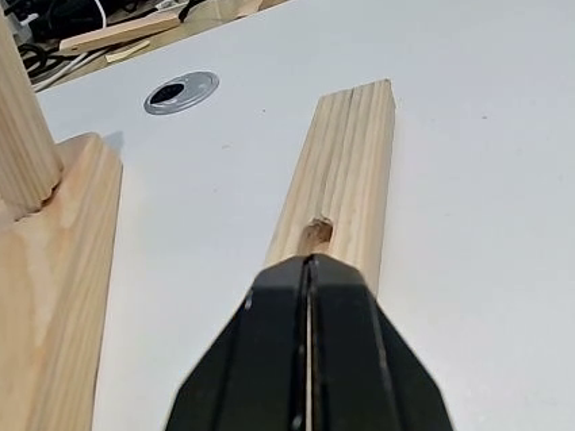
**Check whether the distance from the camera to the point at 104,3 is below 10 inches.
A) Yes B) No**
B

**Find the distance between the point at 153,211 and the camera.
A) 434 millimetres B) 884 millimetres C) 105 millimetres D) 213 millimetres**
D

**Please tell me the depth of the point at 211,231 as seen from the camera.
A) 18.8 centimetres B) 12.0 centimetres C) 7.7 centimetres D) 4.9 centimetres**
A

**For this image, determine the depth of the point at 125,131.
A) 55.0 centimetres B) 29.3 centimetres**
B

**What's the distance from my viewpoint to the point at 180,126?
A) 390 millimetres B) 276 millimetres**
B

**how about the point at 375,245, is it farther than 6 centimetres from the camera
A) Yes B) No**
A

